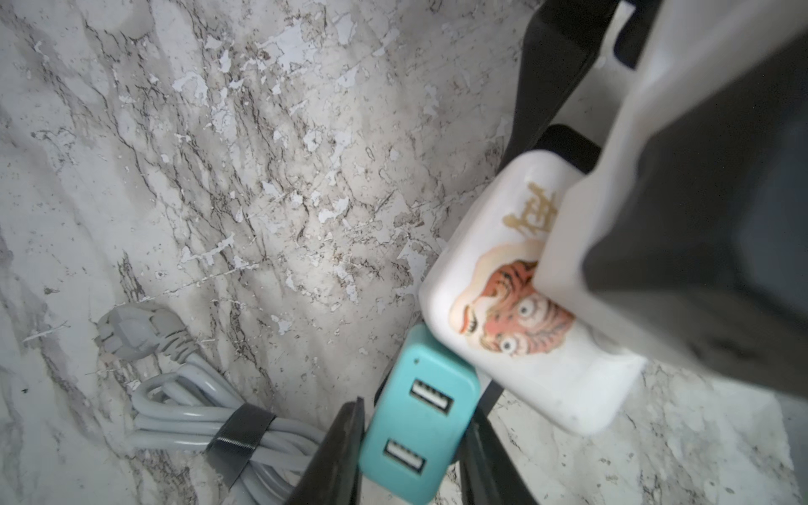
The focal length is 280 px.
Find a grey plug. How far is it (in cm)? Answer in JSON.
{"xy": [141, 328], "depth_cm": 20.6}
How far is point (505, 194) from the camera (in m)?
0.072
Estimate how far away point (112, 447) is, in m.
0.215
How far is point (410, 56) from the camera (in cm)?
17.1
